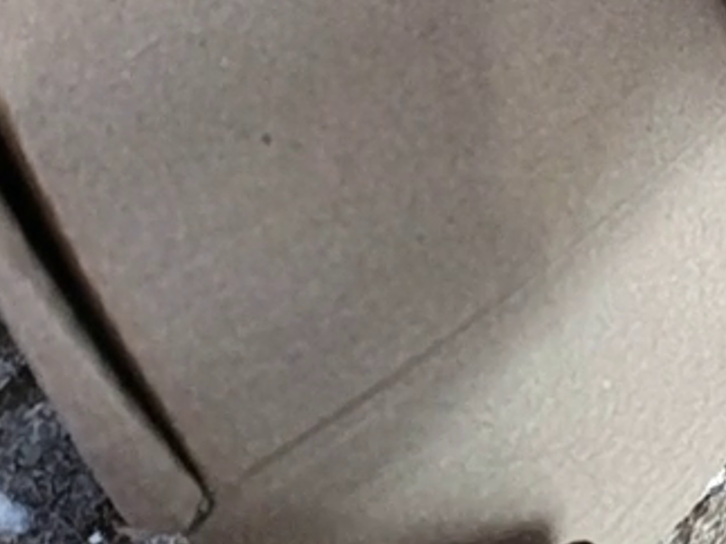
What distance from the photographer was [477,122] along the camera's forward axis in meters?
0.08

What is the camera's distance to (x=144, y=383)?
6.6 cm

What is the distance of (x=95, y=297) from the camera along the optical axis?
6.3 cm

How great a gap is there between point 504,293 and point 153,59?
1.79 inches

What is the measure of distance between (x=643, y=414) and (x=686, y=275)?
0.02m

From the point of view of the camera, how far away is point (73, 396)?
0.212ft

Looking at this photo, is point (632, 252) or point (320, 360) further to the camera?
point (632, 252)

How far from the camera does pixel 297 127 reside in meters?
0.07

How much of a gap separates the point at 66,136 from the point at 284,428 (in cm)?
3.4

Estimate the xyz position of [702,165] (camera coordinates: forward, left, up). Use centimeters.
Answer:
(10.5, -5.0, 1.5)

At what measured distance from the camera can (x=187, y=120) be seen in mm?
65

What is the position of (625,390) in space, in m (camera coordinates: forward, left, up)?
(0.100, -0.036, -0.017)

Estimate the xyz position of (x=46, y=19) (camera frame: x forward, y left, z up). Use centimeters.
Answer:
(5.8, 2.6, 2.0)

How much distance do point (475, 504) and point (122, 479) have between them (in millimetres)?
42

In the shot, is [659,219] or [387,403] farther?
[659,219]

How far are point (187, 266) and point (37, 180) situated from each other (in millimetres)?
15

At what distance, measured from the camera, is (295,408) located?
0.241ft

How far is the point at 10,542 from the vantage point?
117mm

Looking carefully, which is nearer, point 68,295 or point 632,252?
point 68,295

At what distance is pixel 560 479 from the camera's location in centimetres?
9.6
